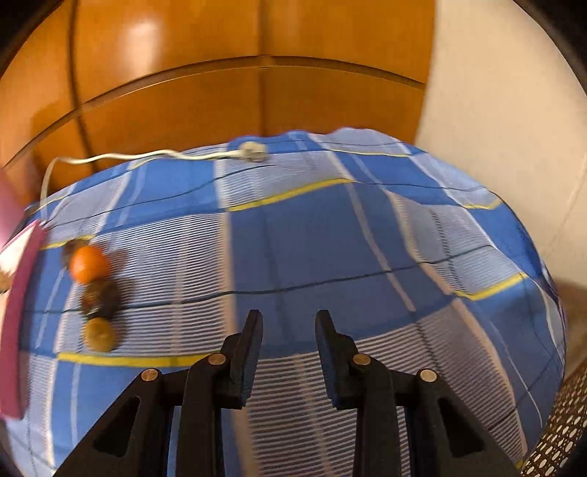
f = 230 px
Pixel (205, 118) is five centimetres above the table.
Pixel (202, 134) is two centimetres above the table.
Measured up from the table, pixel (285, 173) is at two centimetres.
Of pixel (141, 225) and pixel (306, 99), pixel (141, 225) is lower.
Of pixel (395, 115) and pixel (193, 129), pixel (193, 129) is lower.
